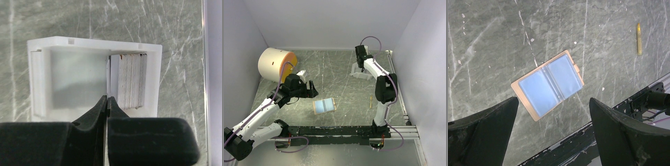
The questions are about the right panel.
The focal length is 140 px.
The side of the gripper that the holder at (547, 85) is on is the left.
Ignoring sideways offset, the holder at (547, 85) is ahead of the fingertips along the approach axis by 11.8 centimetres.
